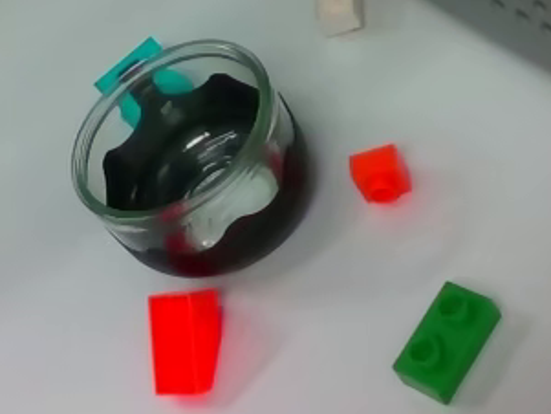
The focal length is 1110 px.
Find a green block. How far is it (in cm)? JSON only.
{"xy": [462, 317], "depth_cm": 32.1}
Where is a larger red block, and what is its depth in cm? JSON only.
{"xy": [185, 319], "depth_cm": 35.7}
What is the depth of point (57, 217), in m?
0.441
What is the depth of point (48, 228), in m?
0.439
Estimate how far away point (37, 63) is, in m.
0.510
